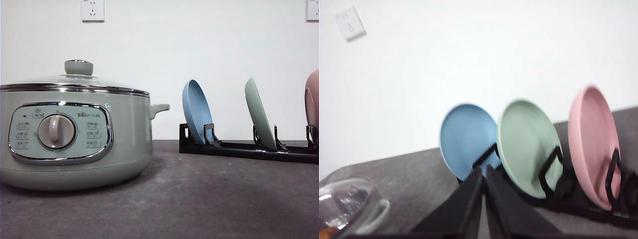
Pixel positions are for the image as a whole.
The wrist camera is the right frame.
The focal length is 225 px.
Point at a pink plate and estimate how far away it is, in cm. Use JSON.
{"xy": [593, 144], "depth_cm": 41.8}
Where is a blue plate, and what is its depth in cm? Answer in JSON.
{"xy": [466, 139], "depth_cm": 57.6}
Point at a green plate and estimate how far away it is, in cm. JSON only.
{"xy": [528, 149], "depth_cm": 48.3}
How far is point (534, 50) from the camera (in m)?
0.69
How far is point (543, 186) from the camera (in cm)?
42.2
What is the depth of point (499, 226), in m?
0.08
